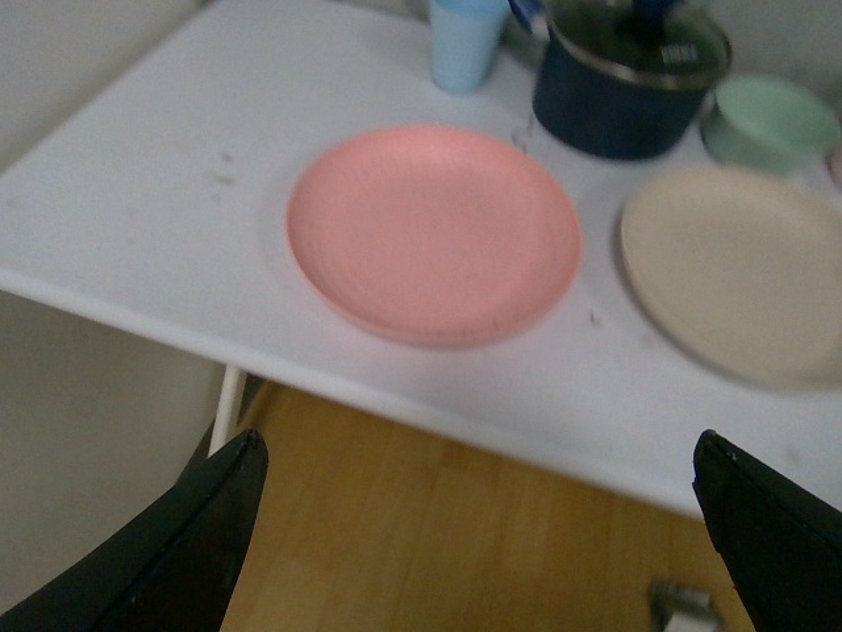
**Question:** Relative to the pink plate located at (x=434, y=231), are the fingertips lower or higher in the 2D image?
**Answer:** lower

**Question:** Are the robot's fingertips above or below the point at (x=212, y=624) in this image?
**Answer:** above

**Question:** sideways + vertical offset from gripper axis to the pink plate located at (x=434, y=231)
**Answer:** 0.3 centimetres right and 8.1 centimetres down

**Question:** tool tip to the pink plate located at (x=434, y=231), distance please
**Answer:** 34.5 centimetres

